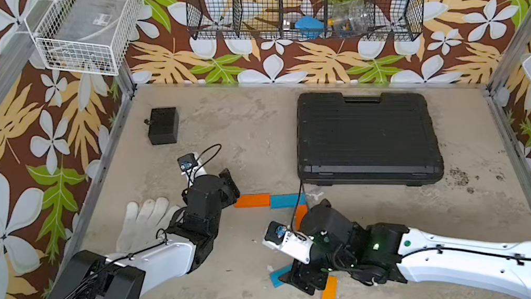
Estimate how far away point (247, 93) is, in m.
1.22
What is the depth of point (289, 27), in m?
0.96
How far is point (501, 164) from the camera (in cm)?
105.4
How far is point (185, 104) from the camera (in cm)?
119.1
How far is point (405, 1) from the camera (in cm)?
99.4
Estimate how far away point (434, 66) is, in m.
1.22
